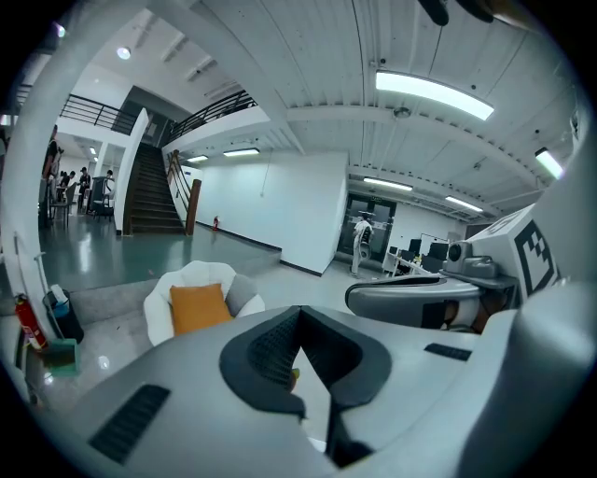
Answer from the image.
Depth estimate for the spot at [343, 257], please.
About 473 centimetres.
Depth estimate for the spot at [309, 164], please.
About 305 centimetres.
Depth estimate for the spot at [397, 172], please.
About 290 centimetres.
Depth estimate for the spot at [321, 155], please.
About 294 centimetres.
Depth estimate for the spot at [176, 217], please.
About 274 centimetres.
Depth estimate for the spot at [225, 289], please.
About 103 centimetres.
